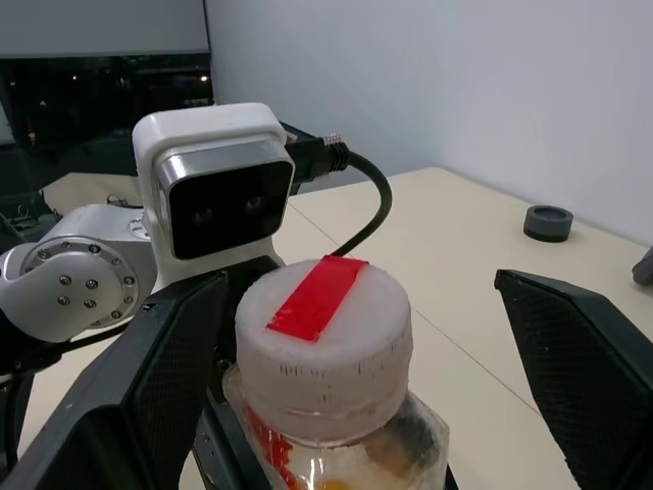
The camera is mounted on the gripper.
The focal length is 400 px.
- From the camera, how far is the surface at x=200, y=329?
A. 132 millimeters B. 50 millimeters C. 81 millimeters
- C. 81 millimeters
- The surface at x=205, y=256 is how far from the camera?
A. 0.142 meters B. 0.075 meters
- A. 0.142 meters
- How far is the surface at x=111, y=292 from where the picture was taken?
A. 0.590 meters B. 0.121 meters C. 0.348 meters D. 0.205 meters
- D. 0.205 meters
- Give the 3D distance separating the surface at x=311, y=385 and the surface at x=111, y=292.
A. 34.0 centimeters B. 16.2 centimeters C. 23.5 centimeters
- B. 16.2 centimeters
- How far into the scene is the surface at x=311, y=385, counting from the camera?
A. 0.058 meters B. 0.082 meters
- B. 0.082 meters
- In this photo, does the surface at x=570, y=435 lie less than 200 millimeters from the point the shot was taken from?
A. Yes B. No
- A. Yes
